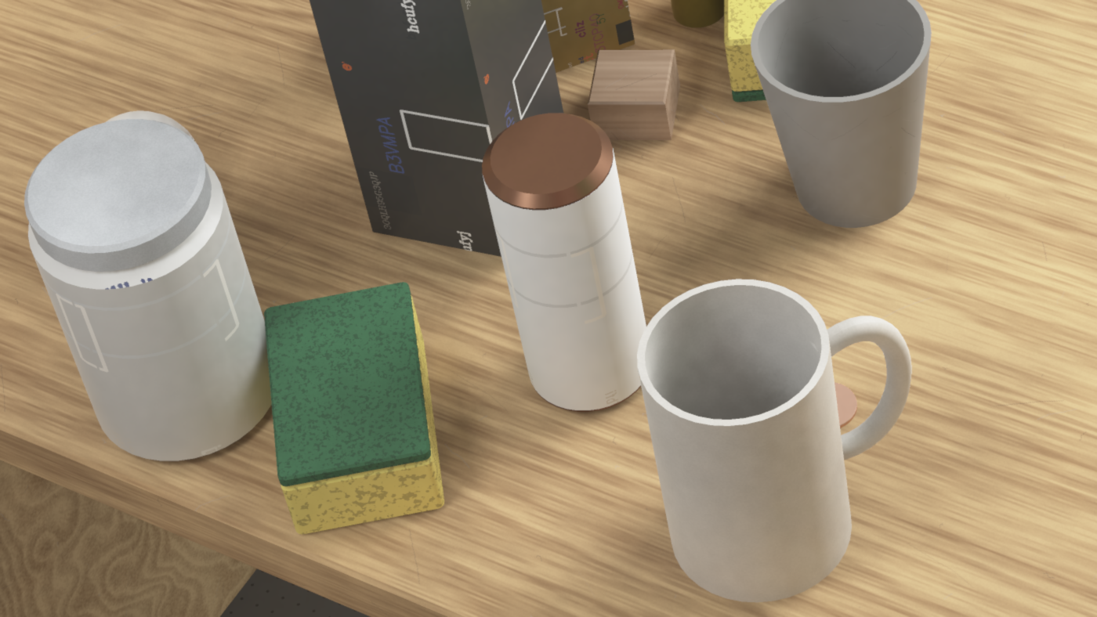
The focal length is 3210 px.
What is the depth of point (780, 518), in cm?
124.5
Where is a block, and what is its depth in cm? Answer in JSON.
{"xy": [635, 94], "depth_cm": 145.0}
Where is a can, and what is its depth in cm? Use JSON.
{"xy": [567, 258], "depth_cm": 128.6}
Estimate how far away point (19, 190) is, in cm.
150.3
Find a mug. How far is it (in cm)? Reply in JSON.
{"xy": [772, 466], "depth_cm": 122.1}
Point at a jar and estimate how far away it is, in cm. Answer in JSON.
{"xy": [150, 288], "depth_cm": 129.1}
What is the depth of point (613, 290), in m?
1.311
